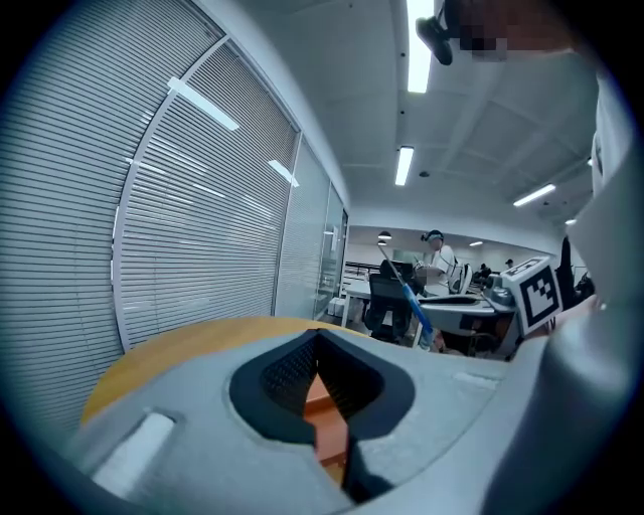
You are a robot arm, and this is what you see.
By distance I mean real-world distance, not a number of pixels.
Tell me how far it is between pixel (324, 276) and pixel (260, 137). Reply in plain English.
As the crow flies, pixel (324, 276) to pixel (260, 137) is 7.4 feet.
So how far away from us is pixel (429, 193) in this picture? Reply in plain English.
Pixel (429, 193) has a depth from the camera of 12.2 feet.
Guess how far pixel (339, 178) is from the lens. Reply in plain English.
From the lens, pixel (339, 178) is about 9.6 feet away.
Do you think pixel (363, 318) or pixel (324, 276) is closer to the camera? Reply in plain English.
Between pixel (363, 318) and pixel (324, 276), the one more in the foreground is pixel (363, 318).
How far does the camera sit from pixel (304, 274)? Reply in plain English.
Measured from the camera, pixel (304, 274) is 6.2 feet away.
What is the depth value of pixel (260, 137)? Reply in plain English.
The camera sees pixel (260, 137) at a depth of 2.9 feet.
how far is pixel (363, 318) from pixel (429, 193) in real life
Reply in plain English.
The straight-line distance between pixel (429, 193) and pixel (363, 318) is 13.7 feet.
